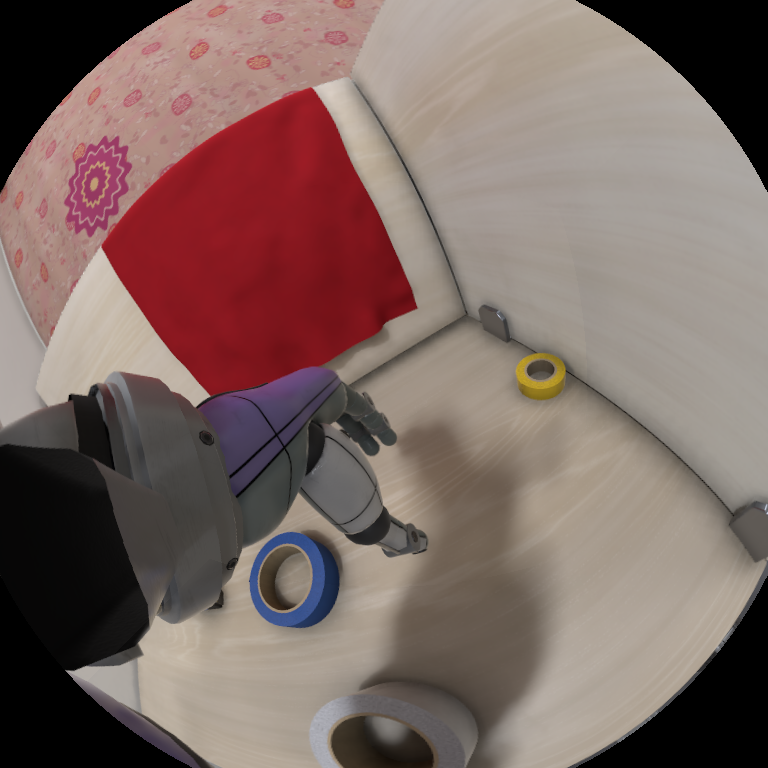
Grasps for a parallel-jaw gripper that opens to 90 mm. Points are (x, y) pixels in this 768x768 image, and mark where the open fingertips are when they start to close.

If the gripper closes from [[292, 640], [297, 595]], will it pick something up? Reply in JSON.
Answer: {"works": true}

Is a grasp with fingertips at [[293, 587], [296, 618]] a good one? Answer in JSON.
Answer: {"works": false, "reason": "too_narrow"}

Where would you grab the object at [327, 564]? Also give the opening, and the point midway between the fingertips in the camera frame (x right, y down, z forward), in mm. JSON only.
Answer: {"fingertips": [[282, 633], [290, 601]], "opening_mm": 41, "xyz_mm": [-103, 246, 179]}

